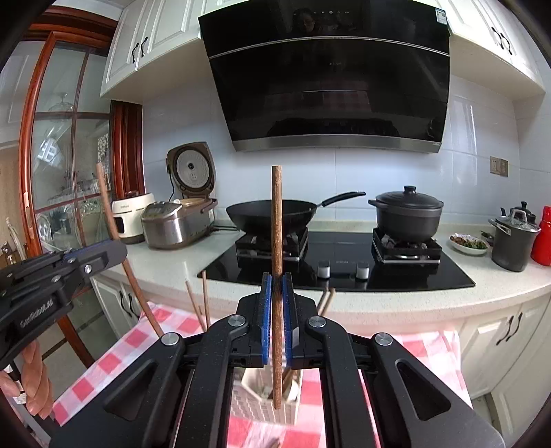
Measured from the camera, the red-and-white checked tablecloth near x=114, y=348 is 36.2 cm away.
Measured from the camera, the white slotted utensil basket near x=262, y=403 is 21.3 cm away.
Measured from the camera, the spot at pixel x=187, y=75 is 82.1 cm away.
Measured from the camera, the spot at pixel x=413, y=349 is 34.9 cm away.
